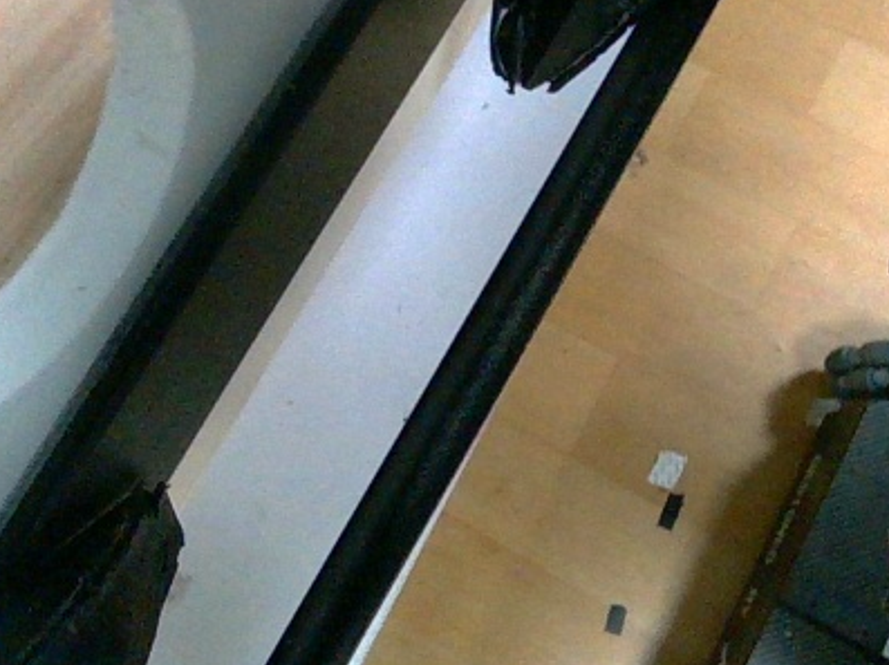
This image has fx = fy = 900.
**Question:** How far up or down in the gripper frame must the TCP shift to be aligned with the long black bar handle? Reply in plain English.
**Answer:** The TCP, moving up or down in the tool frame to center on the long black bar handle, needs to go 0.8 cm up.

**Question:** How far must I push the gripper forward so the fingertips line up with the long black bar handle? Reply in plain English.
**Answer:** Projected onto the approach axis, the distance from the fingertips to the long black bar handle comes to 0.6 cm.

